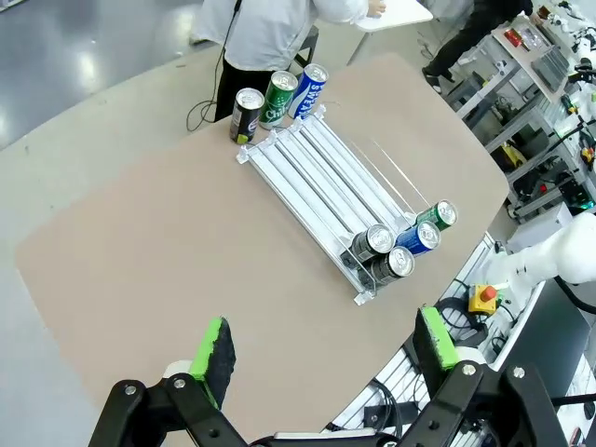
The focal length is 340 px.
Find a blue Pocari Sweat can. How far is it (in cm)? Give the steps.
Position in the image: (421, 239)
Opposite edges: (412, 226), (424, 253)
Size in the image = √((424 - 412)² + (253 - 226)²) = 30 px
Actual size ≈ 5.1 cm
Distance from the camera = focal length · actual size / size in the image = 340 · 5.1 / 30 = 57.8 cm
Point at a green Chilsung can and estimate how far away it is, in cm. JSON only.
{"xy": [441, 214], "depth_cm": 59.1}
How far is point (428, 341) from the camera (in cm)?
11.4
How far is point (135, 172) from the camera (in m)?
0.583
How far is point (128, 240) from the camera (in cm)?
53.9
